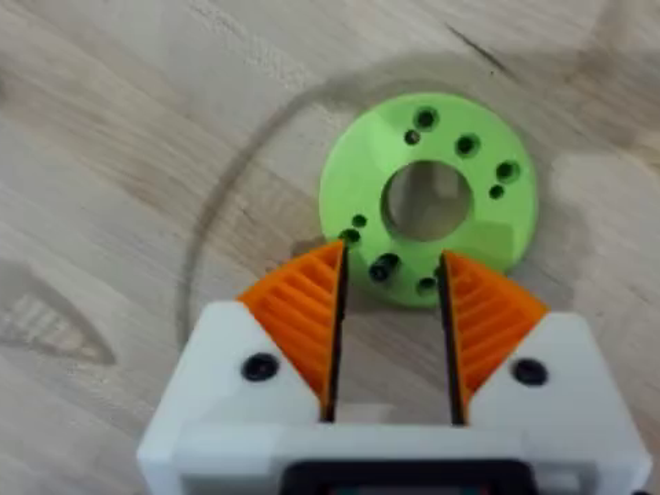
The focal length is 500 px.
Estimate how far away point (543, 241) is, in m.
0.222
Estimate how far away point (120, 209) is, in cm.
23.0
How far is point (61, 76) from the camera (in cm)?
21.7
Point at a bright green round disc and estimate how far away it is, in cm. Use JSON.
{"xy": [437, 128], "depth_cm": 20.1}
